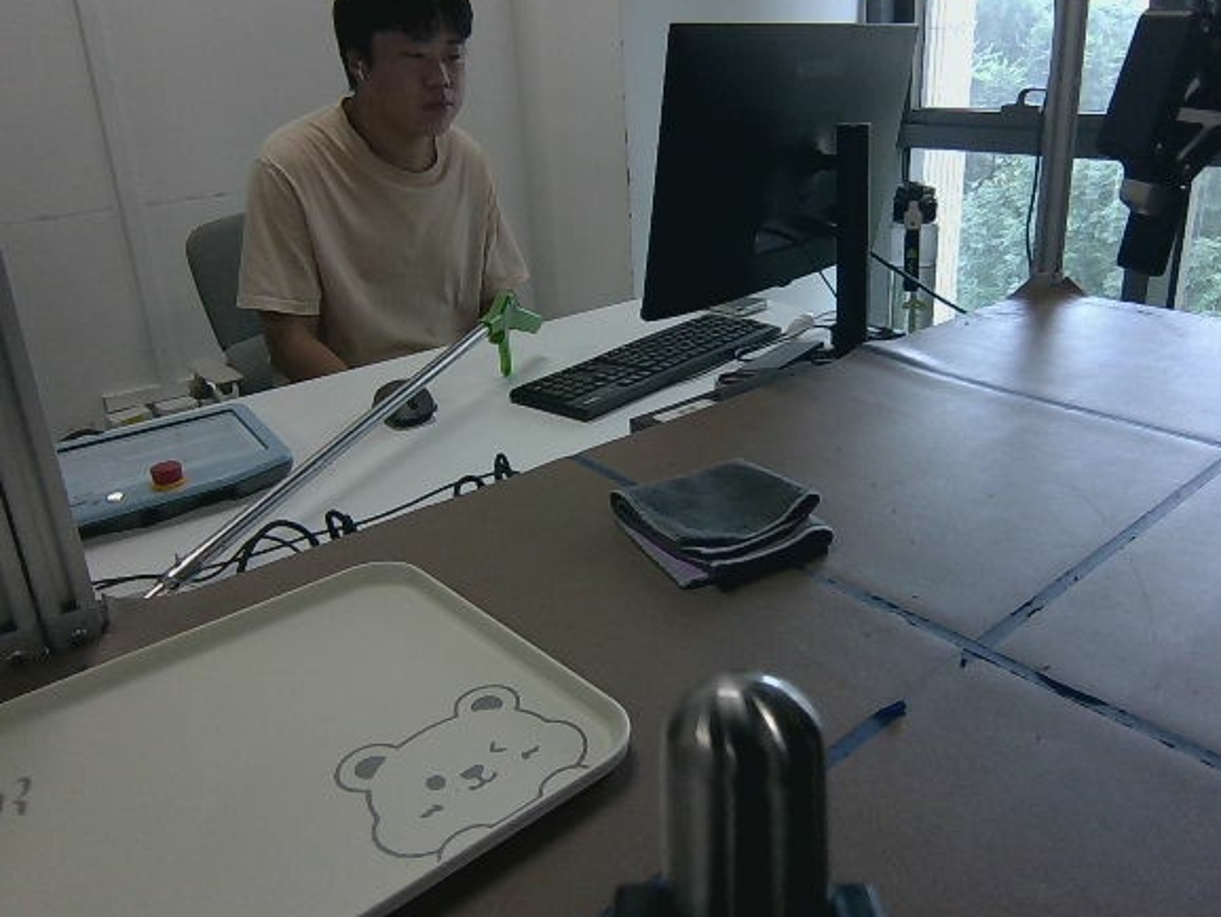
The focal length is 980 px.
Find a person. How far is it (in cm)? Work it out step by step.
Pixel: (381, 201)
Opposite edges: (247, 188), (473, 141)
Size in pixels = √((473 − 247)² + (188 − 141)²) = 231 px
Physical size ≈ 36.1 cm
Depth = focal length × physical size / size in pixels = 980 × 36.1 / 231 = 153.2 cm
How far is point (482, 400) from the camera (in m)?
1.285
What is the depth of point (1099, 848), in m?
0.425
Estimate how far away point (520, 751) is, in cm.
49.4
